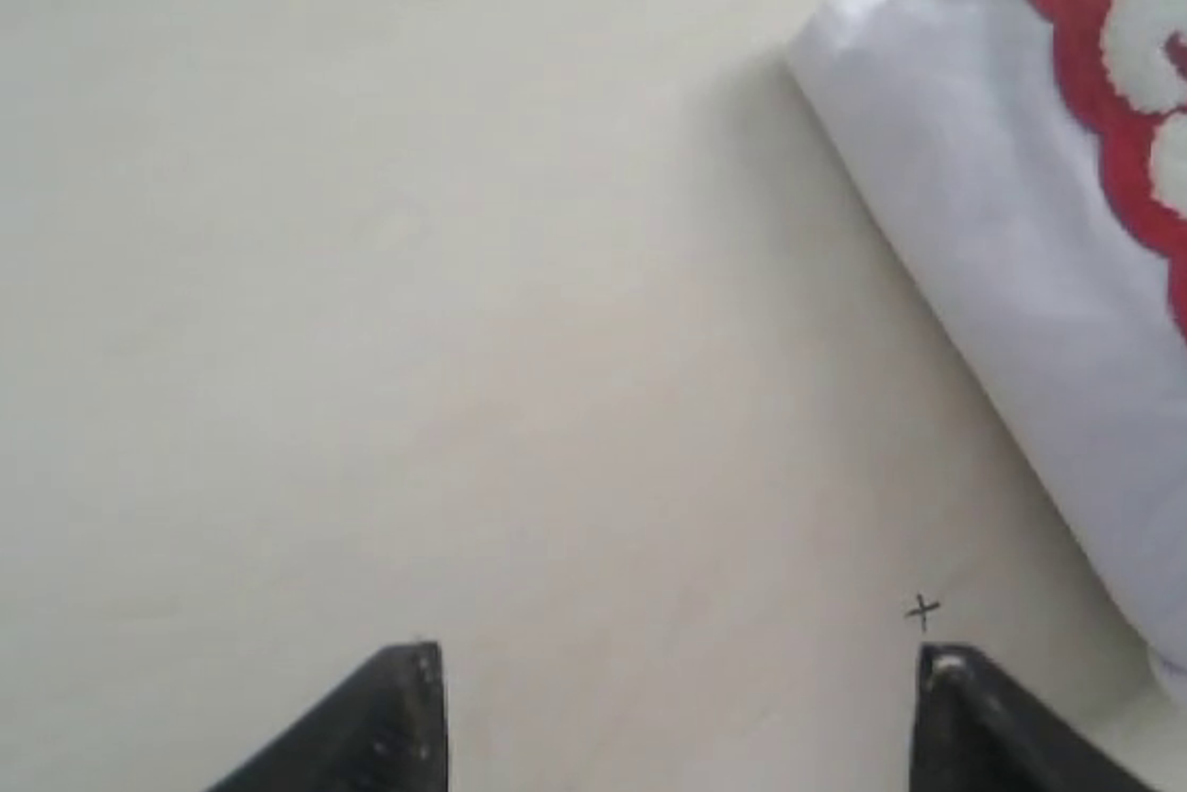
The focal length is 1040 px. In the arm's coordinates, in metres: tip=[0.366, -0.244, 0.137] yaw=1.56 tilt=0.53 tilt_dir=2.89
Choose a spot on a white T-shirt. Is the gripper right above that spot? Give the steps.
White T-shirt: pixel (1107, 175)
Where the gripper would land: (596, 657)
Gap right in the image ≈ 0.128 m
Gap up in the image ≈ 0.124 m
Image right, in the arm's axes = (cos(yaw), sin(yaw)) = (cos(1.56), sin(1.56)) = (0.011, 1.000)
Image up, in the arm's axes = (-sin(yaw), cos(yaw)) = (-1.000, 0.011)
Move = gap right · image right + gap up · image up = 0.128 · (0.011, 1.000) + 0.124 · (-1.000, 0.011) = (-0.123, 0.129) m
New position = tip + move = (0.366, -0.244) + (-0.123, 0.129) = (0.243, -0.115) m
Distance to move = √((-0.123)² + 0.129²) = 0.178 m
Lined up (within 0.02 m)? 0.178 ≥ 0.02, so no
